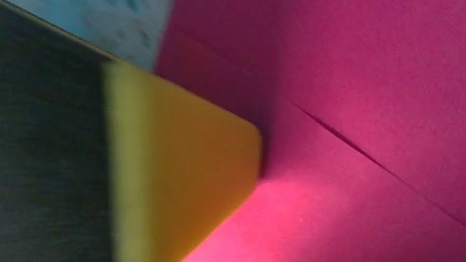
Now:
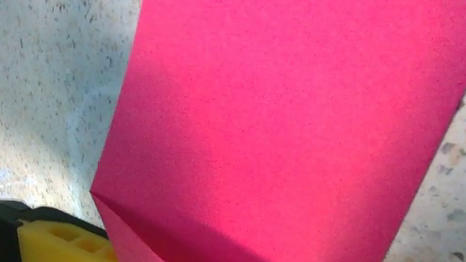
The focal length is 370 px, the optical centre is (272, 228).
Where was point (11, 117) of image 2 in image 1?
out of view
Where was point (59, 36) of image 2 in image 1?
out of view
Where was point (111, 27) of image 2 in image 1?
out of view
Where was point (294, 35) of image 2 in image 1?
out of view
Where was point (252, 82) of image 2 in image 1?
out of view
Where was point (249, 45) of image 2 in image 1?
out of view
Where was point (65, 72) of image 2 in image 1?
out of view
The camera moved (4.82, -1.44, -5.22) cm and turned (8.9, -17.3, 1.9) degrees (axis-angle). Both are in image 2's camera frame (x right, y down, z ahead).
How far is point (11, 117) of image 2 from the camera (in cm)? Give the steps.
Same point in image 1: out of view, so can't triangulate
Depth by eye ≈ 25.0 cm
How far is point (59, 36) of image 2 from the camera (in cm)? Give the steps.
Same point in image 1: out of view, so can't triangulate
Depth by eye ≈ 17.6 cm
